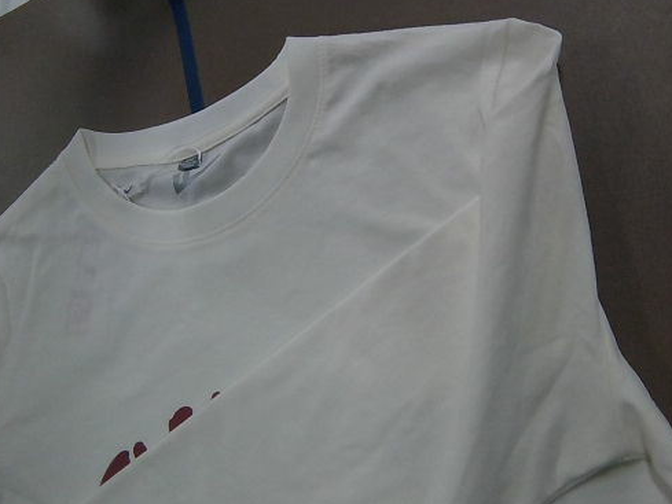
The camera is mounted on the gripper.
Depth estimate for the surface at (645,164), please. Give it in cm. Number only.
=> 30.5
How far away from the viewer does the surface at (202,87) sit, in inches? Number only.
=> 16.3
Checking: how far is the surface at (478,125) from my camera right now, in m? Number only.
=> 0.341
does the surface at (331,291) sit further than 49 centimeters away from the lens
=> no
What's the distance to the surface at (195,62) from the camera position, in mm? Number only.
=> 419
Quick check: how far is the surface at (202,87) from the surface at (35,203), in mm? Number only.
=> 153
